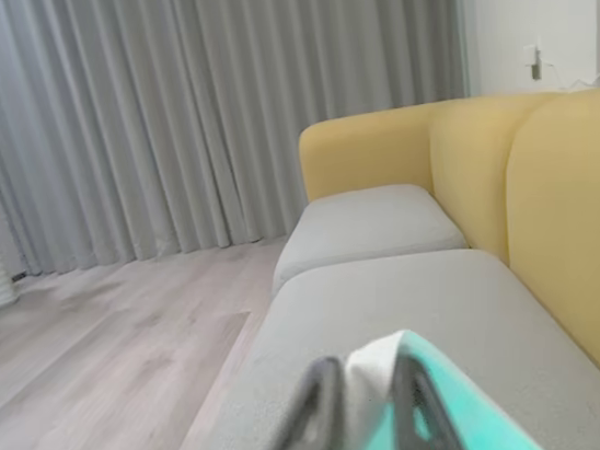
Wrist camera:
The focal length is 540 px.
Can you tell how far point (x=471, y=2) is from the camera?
The camera sees point (x=471, y=2) at a depth of 276 centimeters.

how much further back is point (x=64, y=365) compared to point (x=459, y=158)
Along the optical axis, point (x=64, y=365) is offset behind point (x=459, y=158) by 27 centimeters.

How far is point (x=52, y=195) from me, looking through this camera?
Measured from the camera, point (x=52, y=195) is 359 centimeters away.

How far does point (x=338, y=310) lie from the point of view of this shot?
From the viewpoint of this photo, point (x=338, y=310) is 100 centimeters away.

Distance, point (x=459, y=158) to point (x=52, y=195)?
Between point (x=459, y=158) and point (x=52, y=195), the distance is 274 centimeters.

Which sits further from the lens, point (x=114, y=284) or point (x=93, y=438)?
Out of point (x=93, y=438) and point (x=114, y=284), the one further from the camera is point (x=114, y=284).

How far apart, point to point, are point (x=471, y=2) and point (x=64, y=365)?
The distance from point (x=471, y=2) to point (x=64, y=365) is 243 centimeters.

